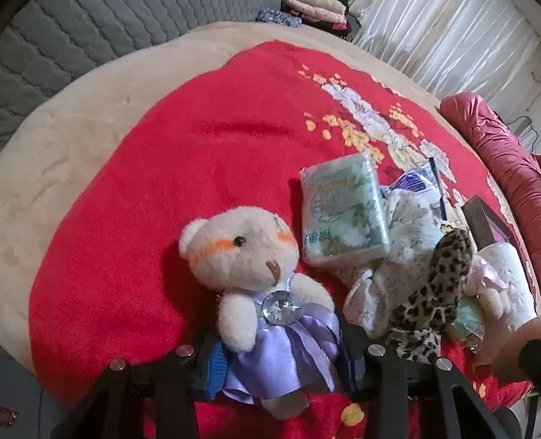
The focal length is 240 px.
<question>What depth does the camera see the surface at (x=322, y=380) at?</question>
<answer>About 2.8 inches</answer>
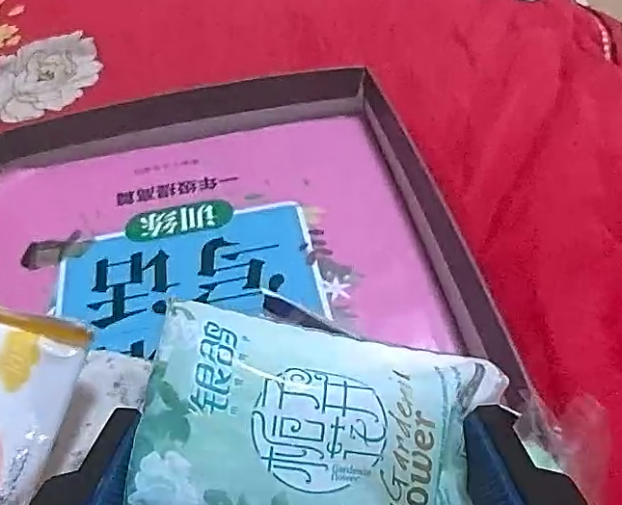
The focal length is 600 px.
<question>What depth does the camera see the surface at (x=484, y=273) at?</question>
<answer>About 9.4 inches</answer>
